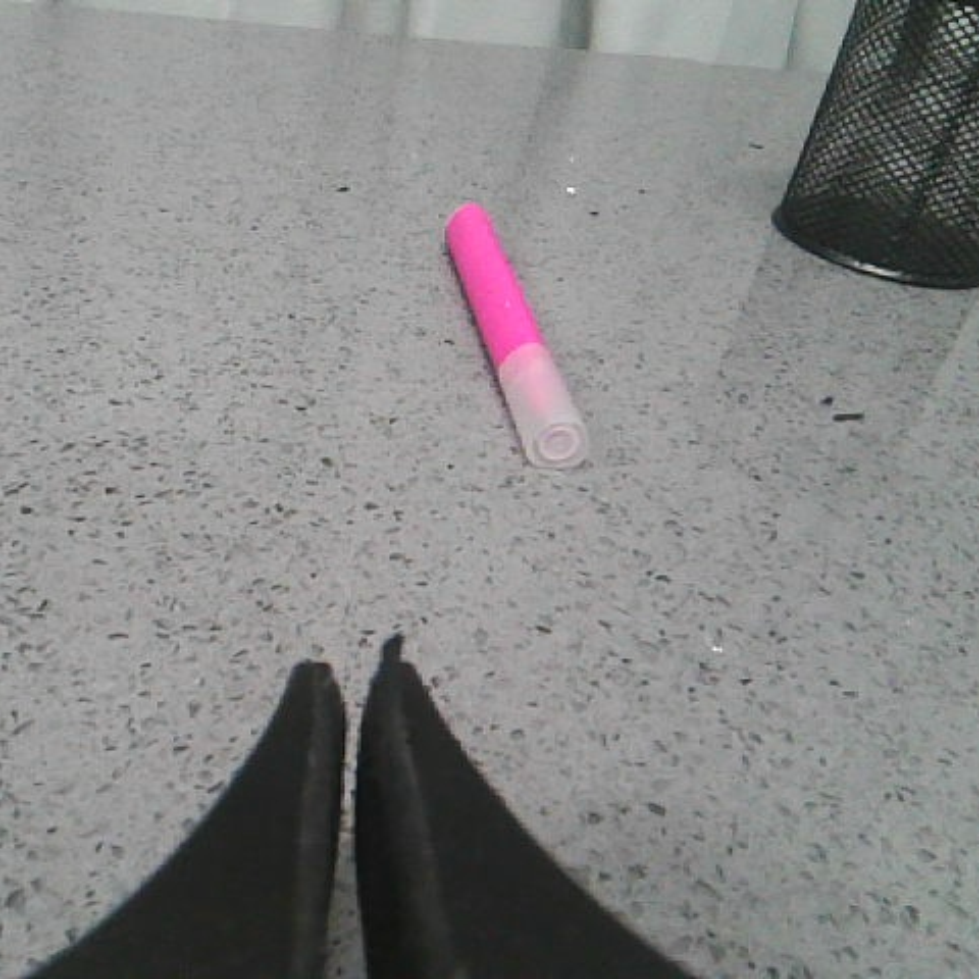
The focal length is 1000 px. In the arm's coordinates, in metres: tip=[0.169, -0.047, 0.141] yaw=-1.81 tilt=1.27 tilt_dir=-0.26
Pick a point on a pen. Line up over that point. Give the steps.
Pen: at (510, 331)
Where the gripper would land: (322, 927)
Error right in the picture: about 0.046 m
Error up in the picture: about 0.162 m
Picture right, in the arm's axes = (cos(yaw), sin(yaw)) = (cos(-1.81), sin(-1.81)) = (-0.237, -0.972)
Picture up, in the arm's axes = (-sin(yaw), cos(yaw)) = (0.972, -0.237)
Move = error right * picture right + error up * picture up = 0.046 * (-0.237, -0.972) + 0.162 * (0.972, -0.237) = (0.147, -0.083) m
New position = tip + move = (0.169, -0.047) + (0.147, -0.083) = (0.316, -0.130) m
Distance to move = sqrt(0.147^2 + (-0.083)^2) = 0.169 m
Lined up before the move (within 0.02 m)? 0.169 >= 0.02, so no
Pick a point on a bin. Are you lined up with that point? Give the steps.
Bin: at (914, 145)
Where the gripper would land: (322, 927)
Error right in the picture: about 0.192 m
Error up in the picture: about 0.265 m
Picture right, in the arm's axes = (cos(yaw), sin(yaw)) = (cos(-1.81), sin(-1.81)) = (-0.237, -0.972)
Picture up, in the arm's axes = (-sin(yaw), cos(yaw)) = (0.972, -0.237)
Move = error right * picture right + error up * picture up = 0.192 * (-0.237, -0.972) + 0.265 * (0.972, -0.237) = (0.212, -0.249) m
New position = tip + move = (0.169, -0.047) + (0.212, -0.249) = (0.381, -0.296) m
Distance to move = sqrt(0.212^2 + (-0.249)^2) = 0.327 m
Lined up (within 0.02 m)? 0.327 >= 0.02, so no
